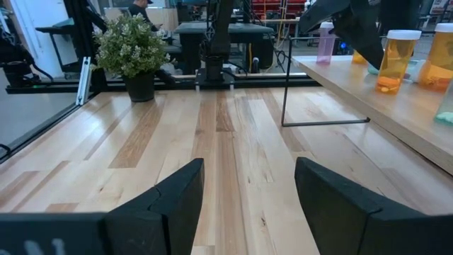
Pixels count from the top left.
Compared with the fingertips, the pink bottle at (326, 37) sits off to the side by 14 centimetres to the right.
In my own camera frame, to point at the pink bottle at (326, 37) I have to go up.
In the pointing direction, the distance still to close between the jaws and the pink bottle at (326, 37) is 30 centimetres.
